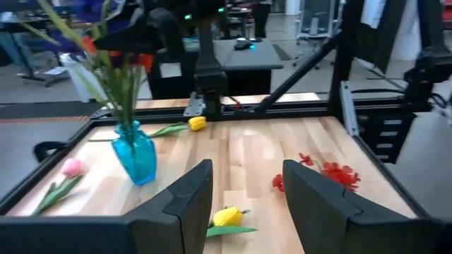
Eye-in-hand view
[request] How far is the yellow tulip bud located at [228, 216] in front of your fingers, counting only the gripper's forward direction? Give it in millimetres.
[reply] 194
[request] I need to center on the blue vase. Shift left or right?
[reply] left
[request] Before grasping the yellow tulip bud located at [228, 216], does the gripper need to go left? (Y/N)
[reply] Y
[request] The blue vase — how far ahead of the fingertips along the approach axis? Give it in millimetres.
[reply] 293
